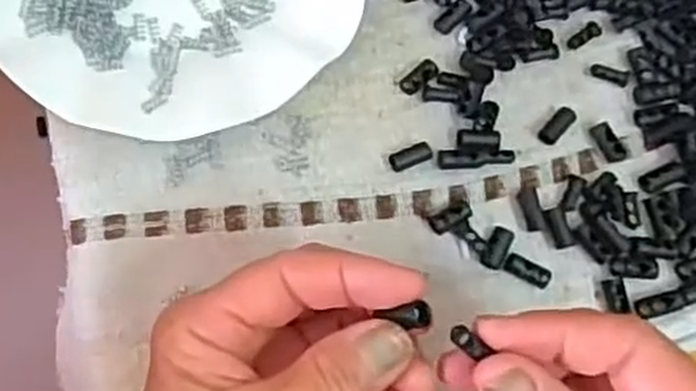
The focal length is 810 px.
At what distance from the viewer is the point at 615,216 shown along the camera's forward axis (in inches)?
15.45

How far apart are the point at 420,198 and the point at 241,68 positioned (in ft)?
0.329

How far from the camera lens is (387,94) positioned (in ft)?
1.275

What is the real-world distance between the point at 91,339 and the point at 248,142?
0.365 feet

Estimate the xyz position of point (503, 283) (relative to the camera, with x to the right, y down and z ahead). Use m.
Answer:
(0.065, 0.037, 0.385)

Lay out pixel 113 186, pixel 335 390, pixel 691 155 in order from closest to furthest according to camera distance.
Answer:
pixel 335 390
pixel 113 186
pixel 691 155

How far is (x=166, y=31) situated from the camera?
36.5 centimetres

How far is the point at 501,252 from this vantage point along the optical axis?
1.248 ft

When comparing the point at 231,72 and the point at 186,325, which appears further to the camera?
the point at 231,72

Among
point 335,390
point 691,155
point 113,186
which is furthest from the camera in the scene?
point 691,155

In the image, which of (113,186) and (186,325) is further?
(113,186)

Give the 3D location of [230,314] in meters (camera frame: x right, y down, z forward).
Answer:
(-0.041, 0.040, 0.281)

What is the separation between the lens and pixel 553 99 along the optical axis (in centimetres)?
40.4

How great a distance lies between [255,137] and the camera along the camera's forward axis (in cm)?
37.1

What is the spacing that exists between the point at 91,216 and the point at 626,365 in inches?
8.35

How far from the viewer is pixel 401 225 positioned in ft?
1.241

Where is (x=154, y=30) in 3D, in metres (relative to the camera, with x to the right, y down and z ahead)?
(-0.091, -0.077, 0.364)

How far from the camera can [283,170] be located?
1.217 feet

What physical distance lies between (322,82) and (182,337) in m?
0.150

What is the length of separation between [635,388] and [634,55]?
0.635 ft

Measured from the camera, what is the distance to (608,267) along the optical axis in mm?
392
